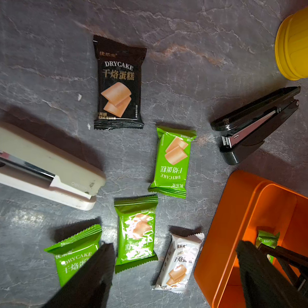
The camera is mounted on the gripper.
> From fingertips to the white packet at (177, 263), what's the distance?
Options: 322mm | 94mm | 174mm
174mm
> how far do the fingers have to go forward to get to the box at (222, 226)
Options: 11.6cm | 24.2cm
11.6cm
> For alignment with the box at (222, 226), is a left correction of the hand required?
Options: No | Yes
No
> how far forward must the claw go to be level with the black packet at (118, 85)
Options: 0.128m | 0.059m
0.128m
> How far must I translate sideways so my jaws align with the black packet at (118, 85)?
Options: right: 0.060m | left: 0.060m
left: 0.060m
